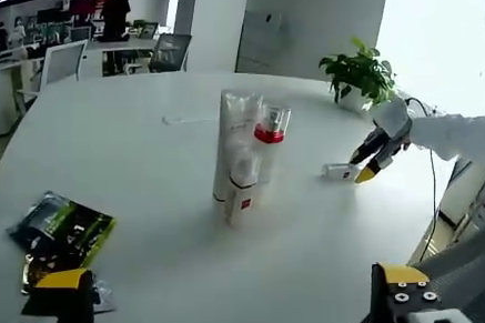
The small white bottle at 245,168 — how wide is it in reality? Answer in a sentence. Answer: From the image, the width of the small white bottle at 245,168 is estimated at 3.6 centimeters.
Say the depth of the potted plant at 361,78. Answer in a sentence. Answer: The potted plant at 361,78 has a depth from the camera of 89.5 centimeters.
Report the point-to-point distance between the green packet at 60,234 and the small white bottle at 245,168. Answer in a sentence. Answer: In the real scene, the green packet at 60,234 and the small white bottle at 245,168 are separated by 27.0 centimeters, point to point.
